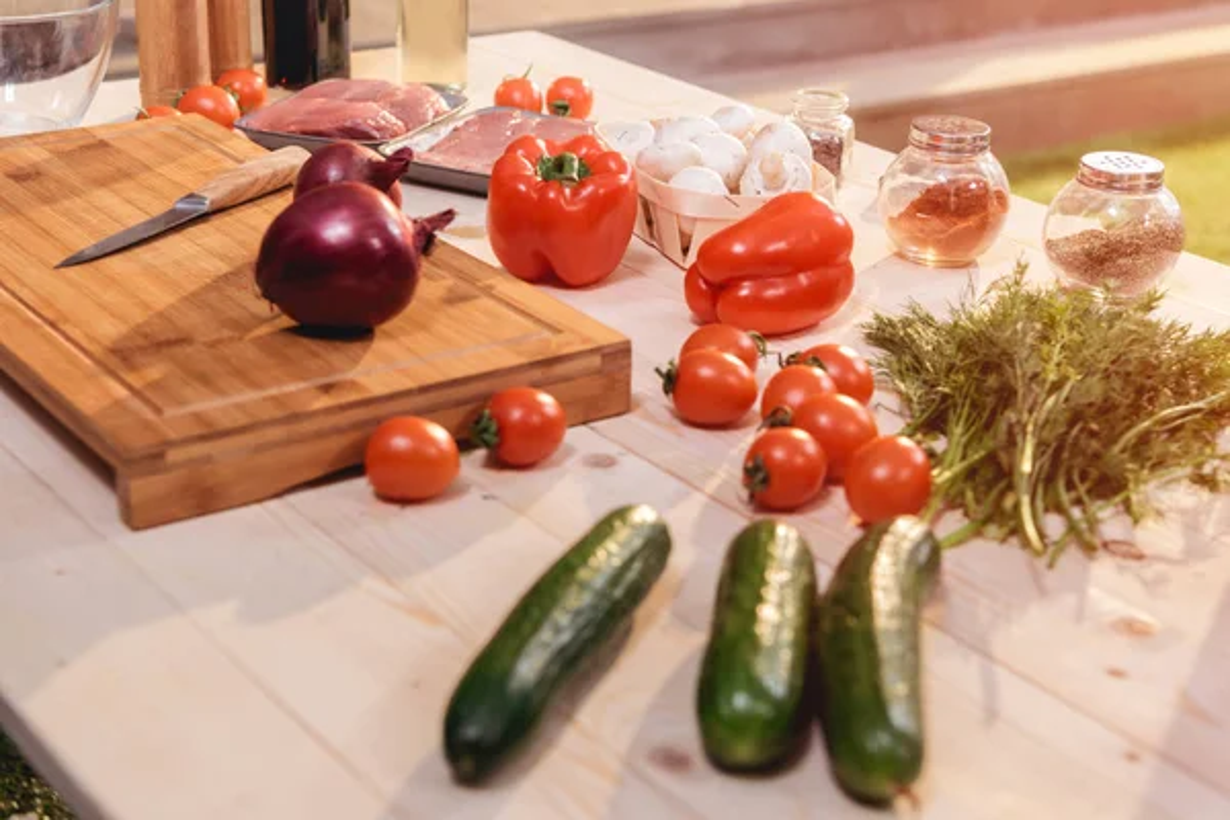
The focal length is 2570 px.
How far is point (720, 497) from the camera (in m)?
1.359
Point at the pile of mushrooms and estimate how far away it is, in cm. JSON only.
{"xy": [720, 152], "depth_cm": 163.6}
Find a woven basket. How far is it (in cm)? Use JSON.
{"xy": [695, 214], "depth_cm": 161.8}
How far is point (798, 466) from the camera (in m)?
1.324
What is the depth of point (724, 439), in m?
1.422
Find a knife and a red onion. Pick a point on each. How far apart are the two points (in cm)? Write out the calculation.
Knife: at (206, 199), depth ≈ 154.7 cm
Red onion: at (343, 257), depth ≈ 137.8 cm
Difference in the image plane ≈ 11.0 cm
Depth difference = 154.7 - 137.8 = 16.9 cm
Distance = √(difference in the image plane² + depth difference²) = √(11.0² + 16.9²) = 20.2 cm
